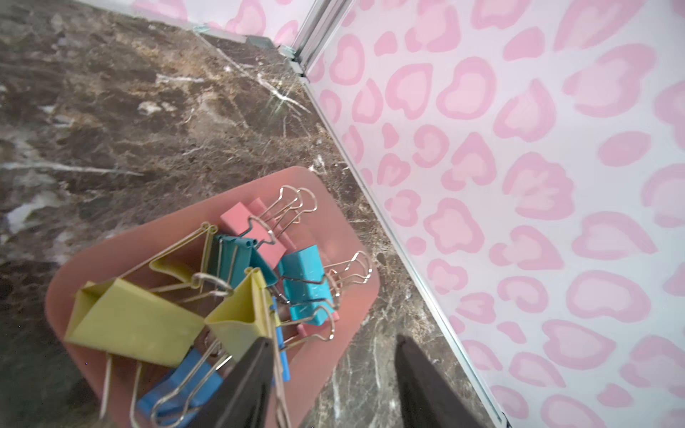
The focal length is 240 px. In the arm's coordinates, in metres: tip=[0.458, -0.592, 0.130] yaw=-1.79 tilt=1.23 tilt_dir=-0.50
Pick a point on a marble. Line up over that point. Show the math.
Marble: at (143, 119)
Spot straight below the gripper: (241, 375)
Gap right in the image: about -0.120 m
Gap up in the image: about 0.155 m
Image right, in the arm's axes = (cos(yaw), sin(yaw)) = (cos(-1.79), sin(-1.79)) = (-0.217, -0.976)
Image up, in the arm's axes = (-sin(yaw), cos(yaw)) = (0.976, -0.217)
Move = gap right * image right + gap up * image up = -0.120 * (-0.217, -0.976) + 0.155 * (0.976, -0.217) = (0.177, 0.083) m
Goal = tip + move = (0.458, -0.592) + (0.177, 0.083) = (0.635, -0.509) m
Distance to move = sqrt(0.177^2 + 0.083^2) = 0.195 m
Lined up before moving (within 0.02 m)? 0.195 >= 0.02, so no
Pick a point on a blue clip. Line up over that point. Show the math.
Blue clip: at (312, 286)
Spot straight below the gripper: (241, 375)
Gap right in the image: about 0.025 m
Gap up in the image: about 0.050 m
Image right, in the arm's axes = (cos(yaw), sin(yaw)) = (cos(-1.79), sin(-1.79)) = (-0.217, -0.976)
Image up, in the arm's axes = (-sin(yaw), cos(yaw)) = (0.976, -0.217)
Move = gap right * image right + gap up * image up = 0.025 * (-0.217, -0.976) + 0.050 * (0.976, -0.217) = (0.043, -0.035) m
Goal = tip + move = (0.458, -0.592) + (0.043, -0.035) = (0.501, -0.627) m
Distance to move = sqrt(0.043^2 + (-0.035)^2) = 0.055 m
Lined up before moving (within 0.02 m)? 0.055 >= 0.02, so no
